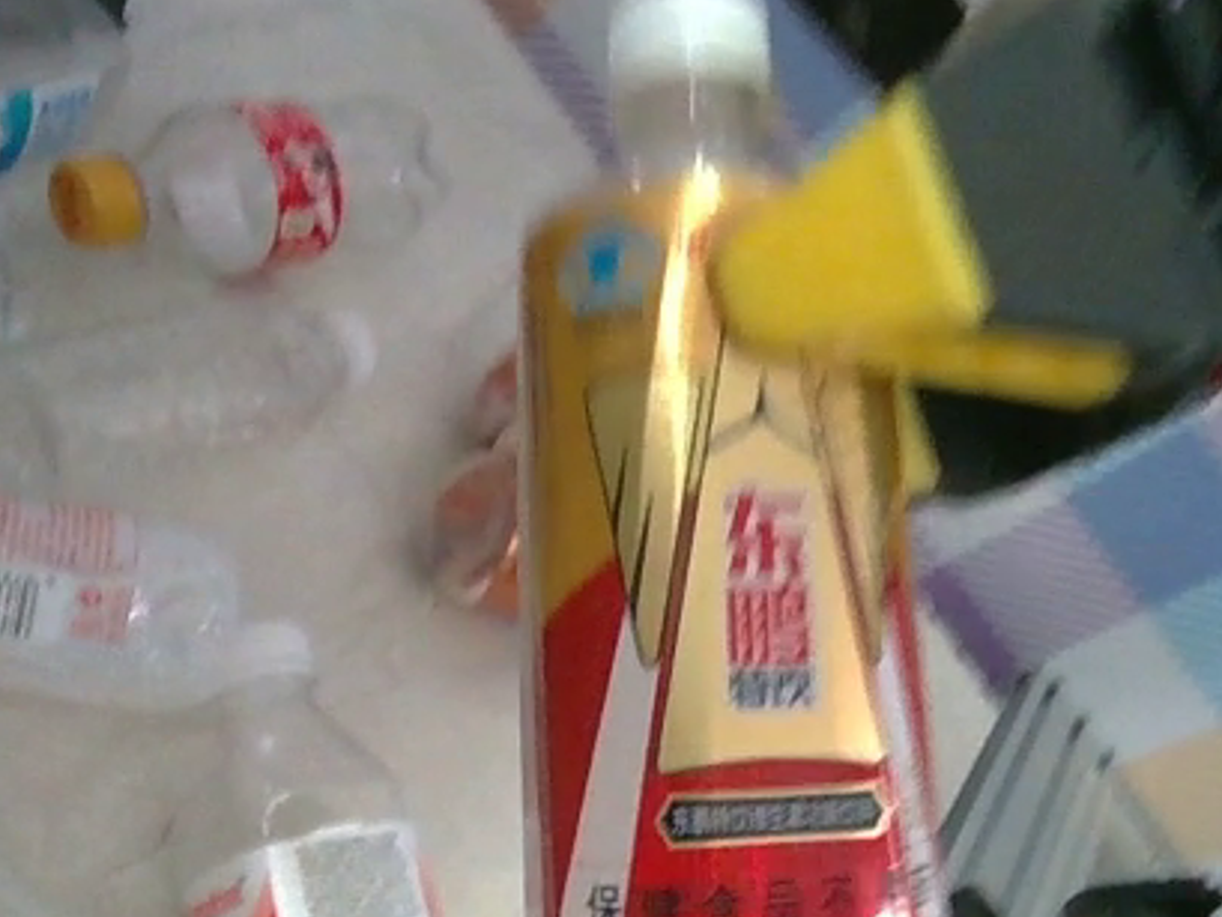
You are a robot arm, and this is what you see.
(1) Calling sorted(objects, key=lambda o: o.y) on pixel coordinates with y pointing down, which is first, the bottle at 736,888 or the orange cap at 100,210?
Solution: the orange cap
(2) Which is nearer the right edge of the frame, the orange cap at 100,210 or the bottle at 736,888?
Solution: the bottle
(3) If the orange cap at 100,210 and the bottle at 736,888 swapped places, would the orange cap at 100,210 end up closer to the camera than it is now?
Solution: yes
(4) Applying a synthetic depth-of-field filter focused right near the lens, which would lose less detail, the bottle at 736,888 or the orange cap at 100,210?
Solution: the bottle
